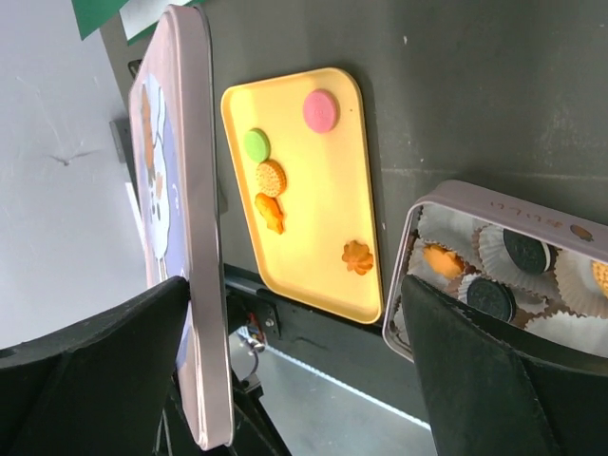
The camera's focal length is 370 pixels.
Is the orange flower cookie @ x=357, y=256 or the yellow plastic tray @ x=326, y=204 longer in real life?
the yellow plastic tray
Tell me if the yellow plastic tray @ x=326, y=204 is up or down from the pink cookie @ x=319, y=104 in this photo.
down
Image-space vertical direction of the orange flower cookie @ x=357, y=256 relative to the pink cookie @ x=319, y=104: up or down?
down
